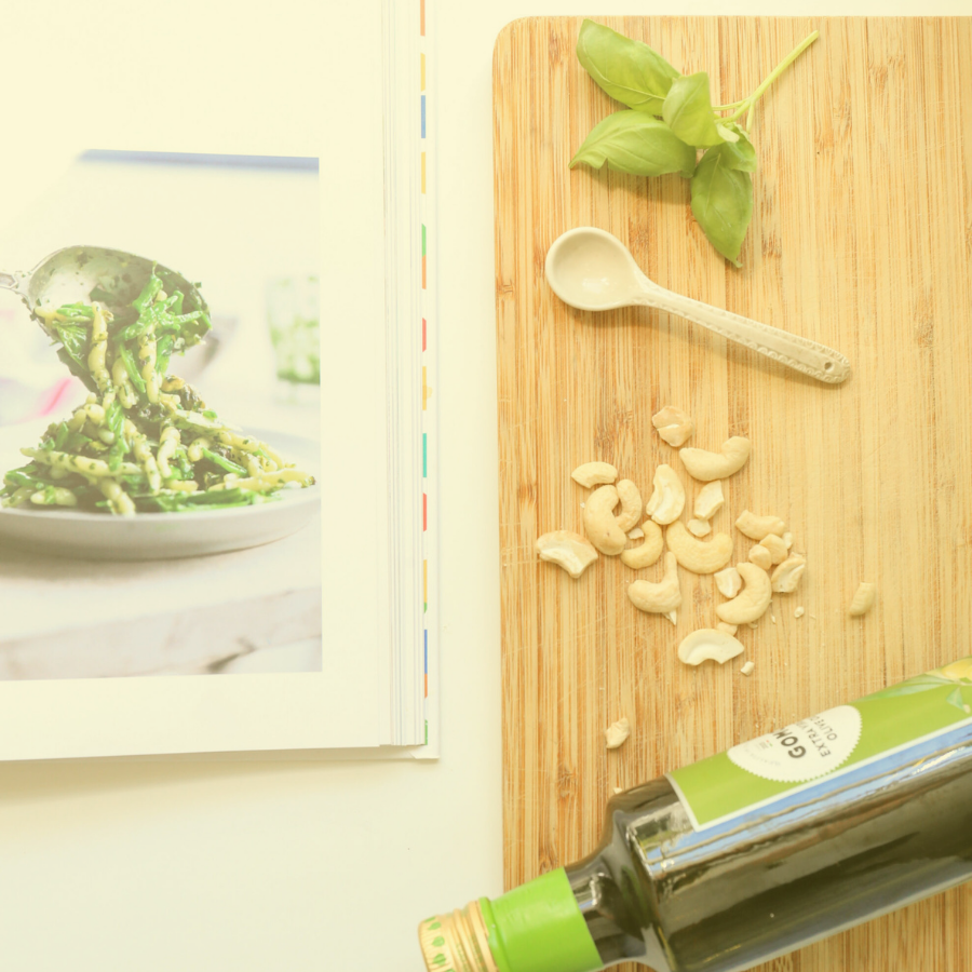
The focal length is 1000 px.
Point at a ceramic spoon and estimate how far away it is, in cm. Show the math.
Location: (624, 284)
Edge pixels: (549, 252), (849, 373)
Apparent size = √((849 - 549)² + (373 - 252)²) = 323 px
Actual size ≈ 12.5 cm
Depth = focal length · actual size / apparent size = 1000 · 12.5 / 323 = 38.7 cm
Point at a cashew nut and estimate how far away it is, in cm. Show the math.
Location: (699, 550)
Edge pixels: (665, 538), (728, 559)
Apparent size = √((728 - 665)² + (559 - 538)²) = 66 px
Actual size ≈ 2.5 cm
Depth = focal length · actual size / apparent size = 1000 · 2.5 / 66 = 37.9 cm
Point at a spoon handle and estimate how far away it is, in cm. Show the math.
Location: (758, 336)
Edge pixels: (648, 293), (849, 373)
Apparent size = √((849 - 648)² + (373 - 293)²) = 216 px
Actual size ≈ 8.3 cm
Depth = focal length · actual size / apparent size = 1000 · 8.3 / 216 = 38.4 cm
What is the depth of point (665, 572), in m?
0.386
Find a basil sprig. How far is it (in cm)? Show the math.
Location: (674, 131)
Edge pixels: (581, 25), (752, 215)
Apparent size = √((752 - 581)² + (215 - 25)²) = 256 px
Actual size ≈ 9.7 cm
Depth = focal length · actual size / apparent size = 1000 · 9.7 / 256 = 37.9 cm
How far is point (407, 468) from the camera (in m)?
0.392
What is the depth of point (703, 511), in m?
0.383
